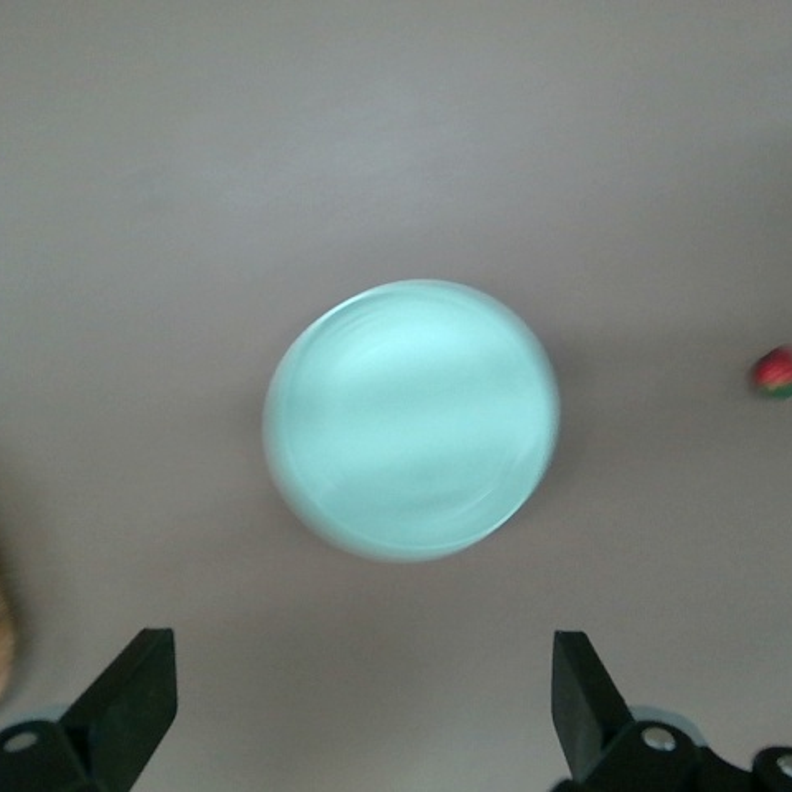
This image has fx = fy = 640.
Along the approach direction, how far is the plate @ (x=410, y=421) past the fingertips? (Unit: mm) No need to be exact. Write numbers in words.

three hundred nine millimetres

Determine whether the plate is positioned to the right of the gripper in the frame.

yes

Gripper-frame vertical error to the plate? (Unit: mm) No need to be exact. Write numbers in words.

up twenty-two millimetres

